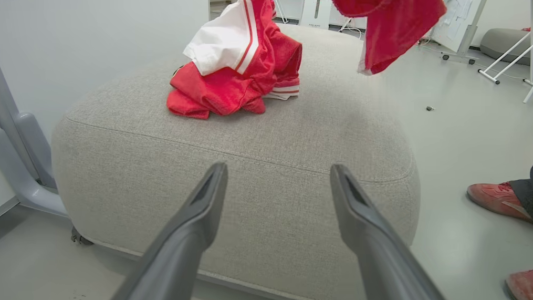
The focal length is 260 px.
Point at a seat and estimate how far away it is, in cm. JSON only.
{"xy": [250, 187], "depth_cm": 30.9}
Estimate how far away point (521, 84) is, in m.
2.046
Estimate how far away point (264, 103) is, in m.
0.373
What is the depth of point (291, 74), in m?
0.382
